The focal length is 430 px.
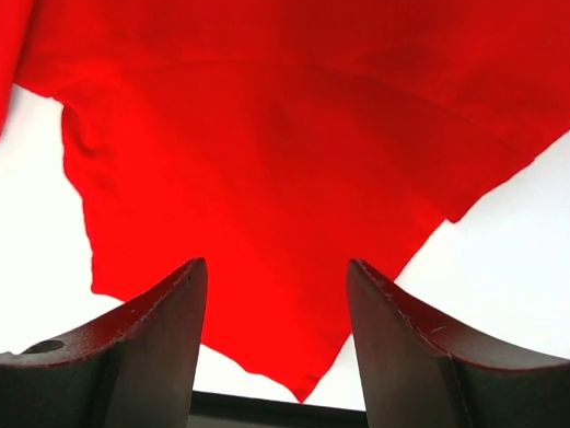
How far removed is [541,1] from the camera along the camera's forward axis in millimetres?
130

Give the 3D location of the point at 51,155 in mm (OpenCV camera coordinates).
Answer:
(-124, -31, 225)

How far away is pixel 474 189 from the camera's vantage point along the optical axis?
0.543ft

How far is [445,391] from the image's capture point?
0.063m

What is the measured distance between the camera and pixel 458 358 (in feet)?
0.202

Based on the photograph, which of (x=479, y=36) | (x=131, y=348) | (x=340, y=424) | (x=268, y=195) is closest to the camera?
(x=131, y=348)

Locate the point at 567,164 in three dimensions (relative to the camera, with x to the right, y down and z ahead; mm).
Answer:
(101, -18, 155)

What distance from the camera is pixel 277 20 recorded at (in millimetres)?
154

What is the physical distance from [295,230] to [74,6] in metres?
0.130

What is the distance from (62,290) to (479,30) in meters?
0.288

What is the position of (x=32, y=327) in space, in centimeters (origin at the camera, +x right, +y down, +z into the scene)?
(-20.4, 9.2, 33.5)

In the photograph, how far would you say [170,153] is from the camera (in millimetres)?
196

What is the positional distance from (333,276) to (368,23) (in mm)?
115

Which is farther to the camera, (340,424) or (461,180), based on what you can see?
(340,424)

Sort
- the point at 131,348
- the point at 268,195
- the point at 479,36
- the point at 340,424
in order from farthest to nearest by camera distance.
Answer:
the point at 340,424 → the point at 268,195 → the point at 479,36 → the point at 131,348

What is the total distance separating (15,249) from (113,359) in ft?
0.860

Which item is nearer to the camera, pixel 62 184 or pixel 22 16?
pixel 22 16

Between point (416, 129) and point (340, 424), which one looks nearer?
point (416, 129)

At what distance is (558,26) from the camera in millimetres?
132

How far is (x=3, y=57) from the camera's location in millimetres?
188

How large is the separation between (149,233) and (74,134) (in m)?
0.062

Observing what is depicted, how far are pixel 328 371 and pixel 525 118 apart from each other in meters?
0.179

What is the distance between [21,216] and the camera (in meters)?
0.260
